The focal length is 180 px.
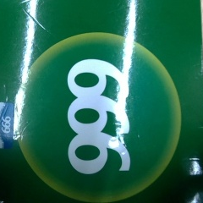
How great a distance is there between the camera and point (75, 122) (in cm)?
6.7

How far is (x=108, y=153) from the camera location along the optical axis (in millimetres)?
69

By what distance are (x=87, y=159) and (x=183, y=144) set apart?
36 millimetres

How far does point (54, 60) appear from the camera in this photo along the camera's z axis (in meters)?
0.066

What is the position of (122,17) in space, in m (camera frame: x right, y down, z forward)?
(0.008, -0.031, 0.070)

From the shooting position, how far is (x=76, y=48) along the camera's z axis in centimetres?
6.8

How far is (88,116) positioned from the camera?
0.068 meters

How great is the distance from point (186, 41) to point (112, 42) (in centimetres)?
2.8

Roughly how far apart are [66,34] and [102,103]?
0.029 m

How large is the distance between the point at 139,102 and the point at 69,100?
0.026 metres

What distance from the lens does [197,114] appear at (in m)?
0.075

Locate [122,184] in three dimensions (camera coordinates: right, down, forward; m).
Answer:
(0.008, 0.031, 0.070)

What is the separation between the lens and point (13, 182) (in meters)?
0.064

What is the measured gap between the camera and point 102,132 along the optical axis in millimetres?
69
